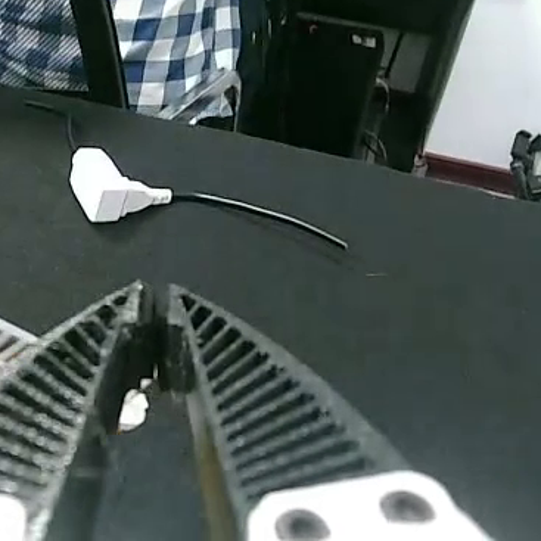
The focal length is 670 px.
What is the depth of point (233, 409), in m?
0.094
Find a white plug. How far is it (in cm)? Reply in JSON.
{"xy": [106, 195], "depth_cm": 40.2}
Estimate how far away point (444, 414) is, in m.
0.309
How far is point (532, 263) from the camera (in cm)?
39.8
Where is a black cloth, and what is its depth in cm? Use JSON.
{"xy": [441, 326], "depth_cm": 35.2}
